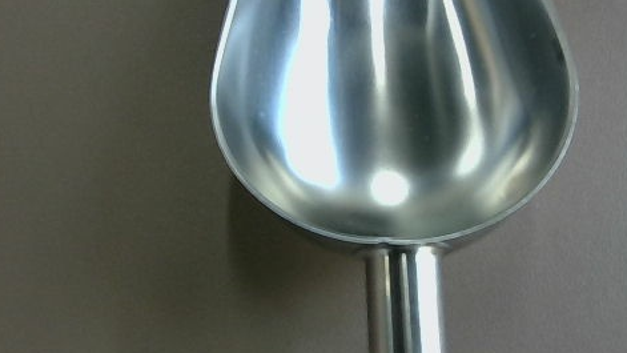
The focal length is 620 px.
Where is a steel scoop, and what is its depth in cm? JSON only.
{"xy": [394, 95], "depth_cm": 17.9}
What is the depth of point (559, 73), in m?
0.176
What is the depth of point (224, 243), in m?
0.196
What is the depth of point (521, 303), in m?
0.189
